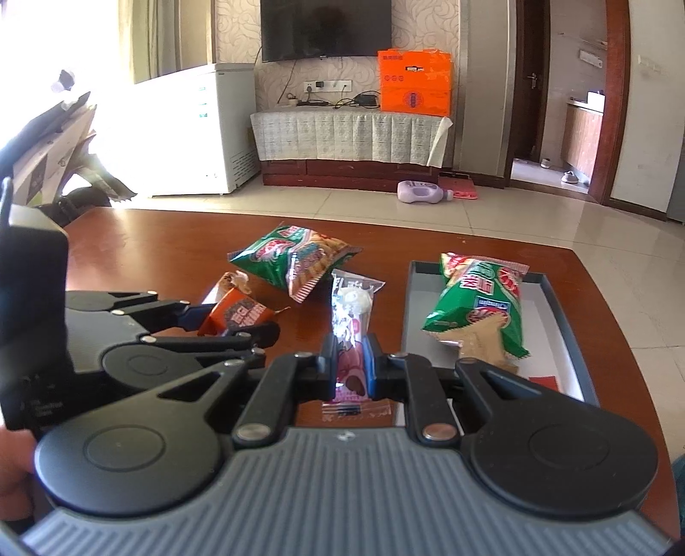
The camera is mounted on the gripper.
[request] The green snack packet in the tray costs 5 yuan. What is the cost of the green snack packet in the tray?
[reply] The green snack packet in the tray costs 5 yuan.
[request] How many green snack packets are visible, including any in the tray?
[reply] Two
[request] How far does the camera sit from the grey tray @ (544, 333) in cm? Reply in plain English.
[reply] The distance between the camera and the grey tray @ (544, 333) comes out to 31 centimetres.
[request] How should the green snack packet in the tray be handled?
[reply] Grip it gently to avoid crushing it
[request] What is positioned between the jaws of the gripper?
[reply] A slim clear packet with pink contents
